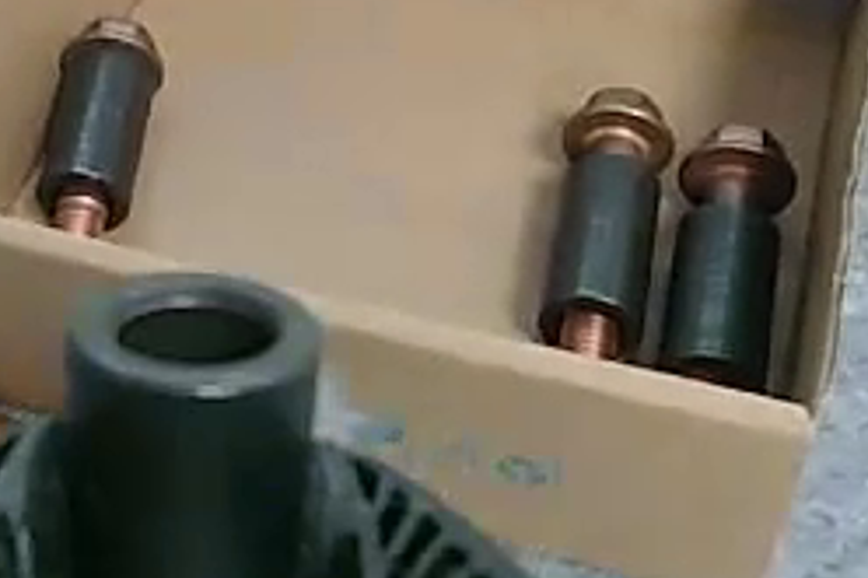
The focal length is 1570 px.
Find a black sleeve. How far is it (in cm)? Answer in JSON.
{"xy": [187, 509], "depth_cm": 10.8}
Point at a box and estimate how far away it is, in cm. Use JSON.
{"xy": [582, 474], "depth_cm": 23.4}
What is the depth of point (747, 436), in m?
0.213
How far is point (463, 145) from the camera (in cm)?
31.5
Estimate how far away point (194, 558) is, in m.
0.110
